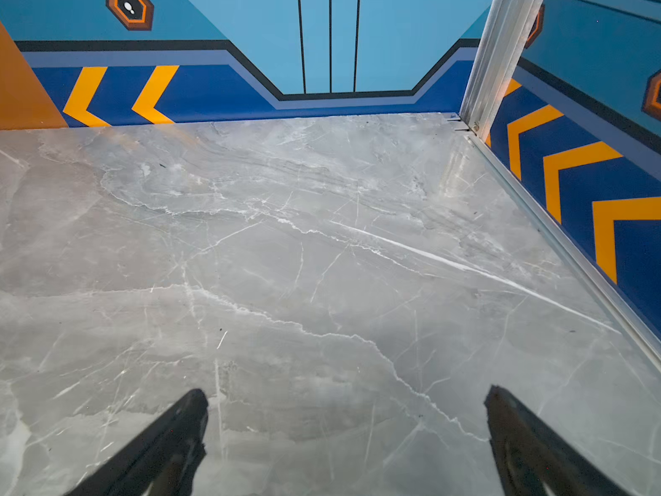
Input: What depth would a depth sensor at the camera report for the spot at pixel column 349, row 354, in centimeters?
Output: The scene depth at the spot at pixel column 349, row 354 is 18.7 centimetres.
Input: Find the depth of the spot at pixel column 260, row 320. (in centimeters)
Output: The scene depth at the spot at pixel column 260, row 320 is 20.2 centimetres.
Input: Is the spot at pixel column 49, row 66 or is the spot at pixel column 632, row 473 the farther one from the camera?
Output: Of the spot at pixel column 49, row 66 and the spot at pixel column 632, row 473, the more distant from the viewpoint is the spot at pixel column 49, row 66.
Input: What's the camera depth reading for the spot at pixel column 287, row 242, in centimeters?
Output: Seen from the camera, the spot at pixel column 287, row 242 lies at a depth of 24.8 centimetres.
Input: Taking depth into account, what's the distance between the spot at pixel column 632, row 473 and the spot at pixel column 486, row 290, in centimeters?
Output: A string stretched from the spot at pixel column 632, row 473 to the spot at pixel column 486, row 290 would measure 11.4 centimetres.
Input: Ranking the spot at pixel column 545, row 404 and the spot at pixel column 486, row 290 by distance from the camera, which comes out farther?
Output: Ranking the spot at pixel column 545, row 404 and the spot at pixel column 486, row 290 by depth, the farther comes out as the spot at pixel column 486, row 290.
